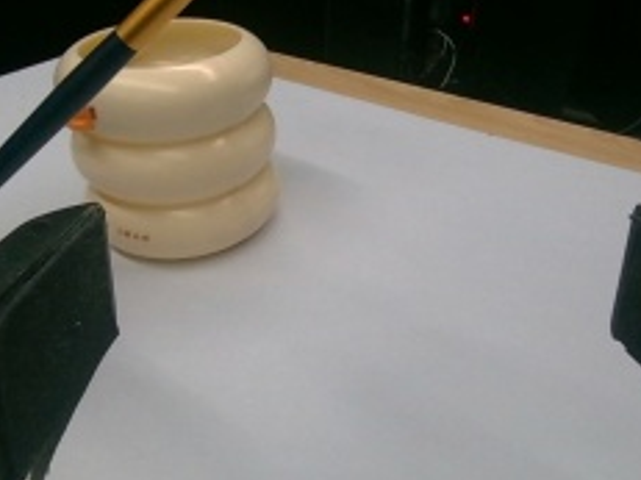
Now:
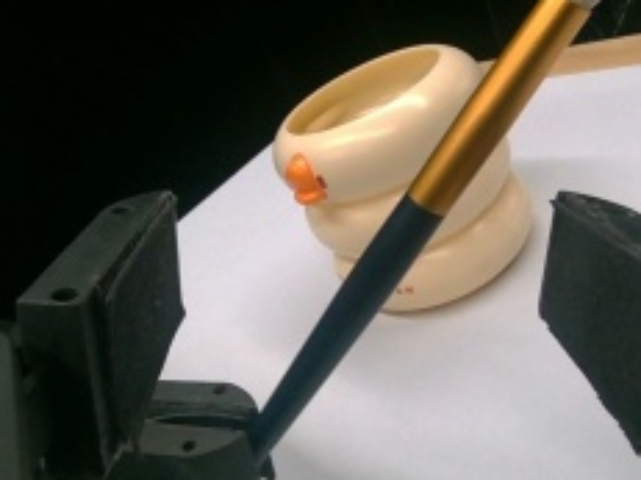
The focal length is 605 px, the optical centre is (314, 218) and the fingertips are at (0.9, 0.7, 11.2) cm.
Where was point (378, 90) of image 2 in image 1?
[176, 48]
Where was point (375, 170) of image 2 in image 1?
[149, 120]
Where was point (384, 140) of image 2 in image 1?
[166, 96]
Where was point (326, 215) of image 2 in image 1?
[89, 145]
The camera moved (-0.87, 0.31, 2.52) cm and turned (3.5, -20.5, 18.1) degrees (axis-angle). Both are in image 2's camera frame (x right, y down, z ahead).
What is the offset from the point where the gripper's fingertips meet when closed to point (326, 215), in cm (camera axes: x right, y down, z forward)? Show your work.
Same point in image 1: (89, 145)
Lens distortion: small
Without the rotation = (89, 145) rotated by (-3.5, 20.5, -18.1) degrees = (307, 221)
Parallax in x = 307 - 326 = -19 px
Pixels from centre = 307 - 314 = -7 px
Depth = (focal length * move right - pixels from centre * move ahead) / parallax = (605 * (-0.87) - (-7) * 2.52) / (-19) = (-526.35 - (-17.64)) / (-19) = -508.71 / (-19) = 26.8 cm
Right of the camera = (x - centre x) * depth / focal length = (326 - 314) * 26.8 / 605 = 0.5 cm
Down from the camera = (y - centre y) * depth / focal length = (215 - 218) * 26.8 / 605 = -0.1 cm
Offset = (right, down, depth) - fingertips = (0.5, -0.1, 26.8) - (0.9, 0.7, 11.2) = (-0.4, -0.8, 15.6) cm
Between the fingers? no
